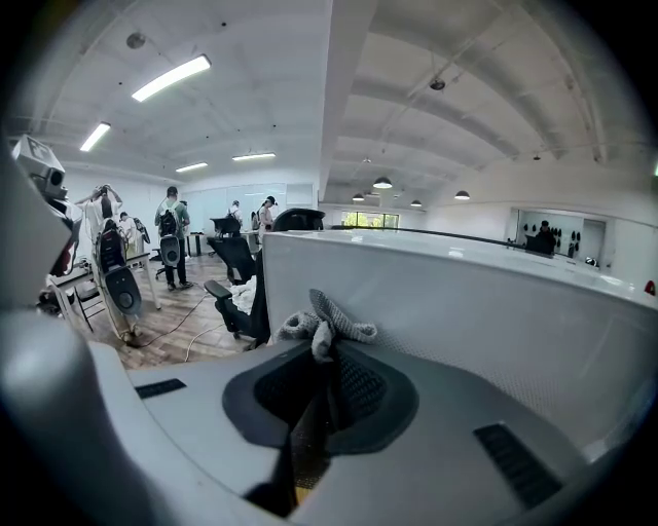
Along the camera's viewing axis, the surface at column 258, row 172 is 452 cm out.
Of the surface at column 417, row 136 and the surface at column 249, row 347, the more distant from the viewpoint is the surface at column 417, row 136.
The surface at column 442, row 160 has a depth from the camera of 393 cm.
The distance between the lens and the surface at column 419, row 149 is 367 cm.
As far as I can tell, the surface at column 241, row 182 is 456 cm from the camera.
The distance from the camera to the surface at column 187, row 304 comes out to 174 cm.
